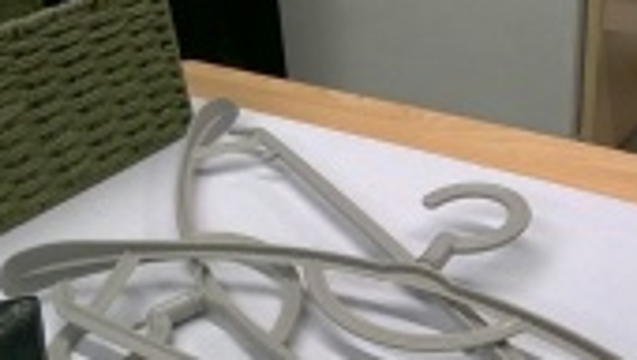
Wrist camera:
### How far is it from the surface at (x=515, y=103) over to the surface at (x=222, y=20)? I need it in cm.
61.5 cm

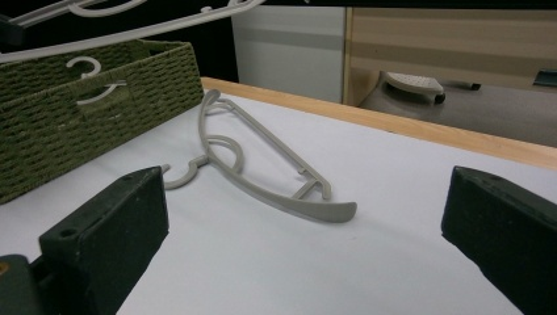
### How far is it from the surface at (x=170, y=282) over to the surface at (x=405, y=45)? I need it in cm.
141.7 cm

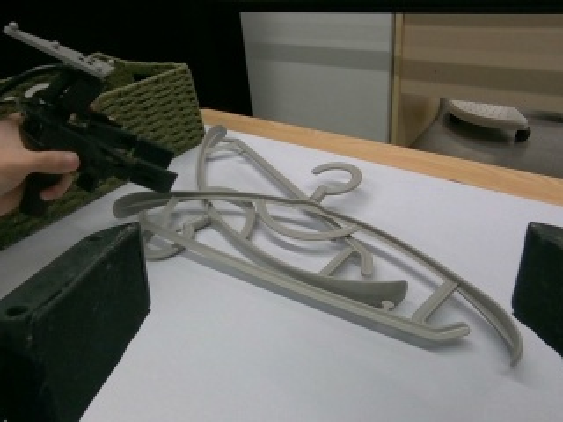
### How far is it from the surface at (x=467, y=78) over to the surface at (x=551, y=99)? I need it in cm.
27.5 cm

